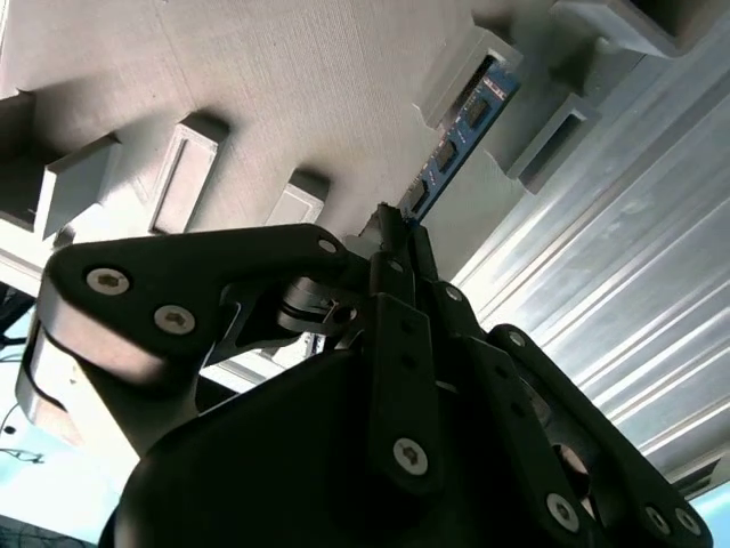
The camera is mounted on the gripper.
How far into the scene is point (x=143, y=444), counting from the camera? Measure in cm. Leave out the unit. 6.8
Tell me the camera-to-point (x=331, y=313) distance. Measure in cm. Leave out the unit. 11.7
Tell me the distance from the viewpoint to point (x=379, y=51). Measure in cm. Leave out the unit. 16.7
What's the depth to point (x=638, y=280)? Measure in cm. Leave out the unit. 22.2
